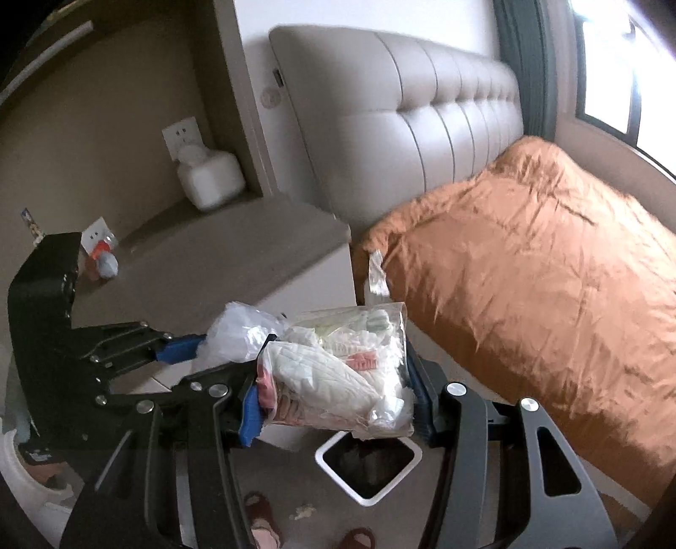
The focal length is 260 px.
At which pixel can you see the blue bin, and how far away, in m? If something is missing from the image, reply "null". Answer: null
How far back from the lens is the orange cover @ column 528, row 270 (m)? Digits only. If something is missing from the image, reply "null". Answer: 0.575
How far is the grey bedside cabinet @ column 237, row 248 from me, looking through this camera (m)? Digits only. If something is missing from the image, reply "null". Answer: 0.347
